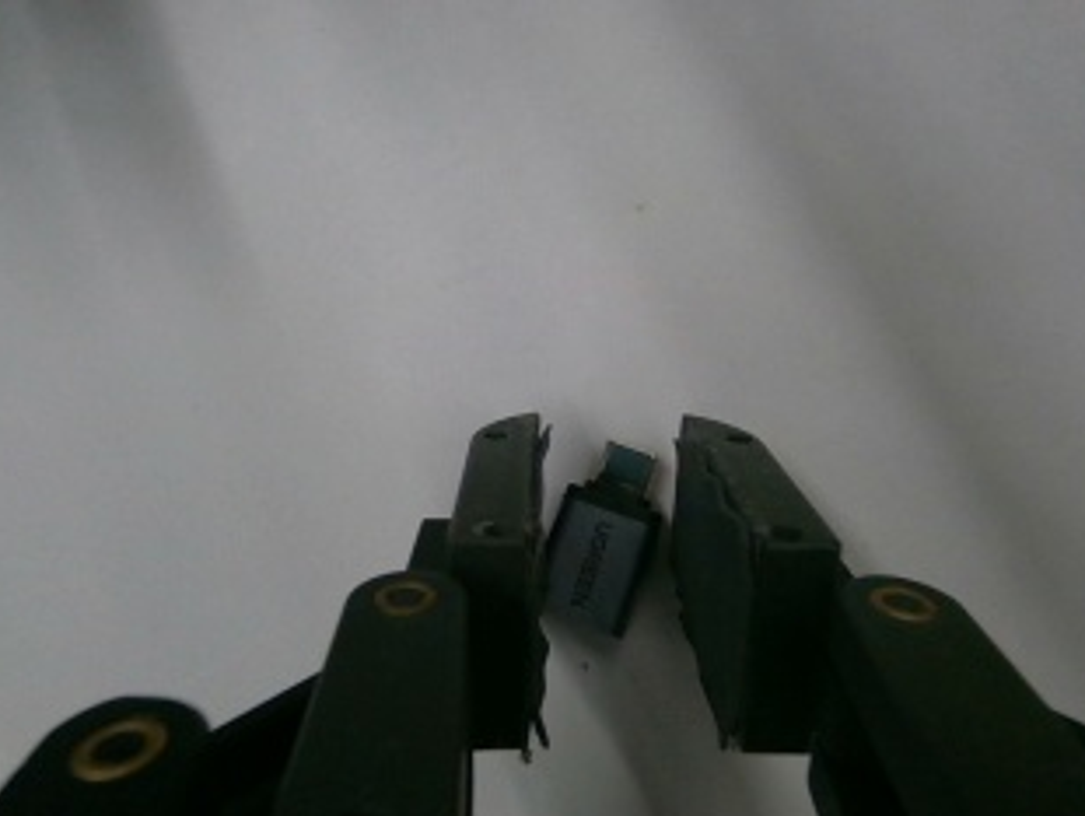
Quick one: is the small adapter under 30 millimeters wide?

yes

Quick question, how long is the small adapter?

25 millimeters

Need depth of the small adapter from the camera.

108 millimeters

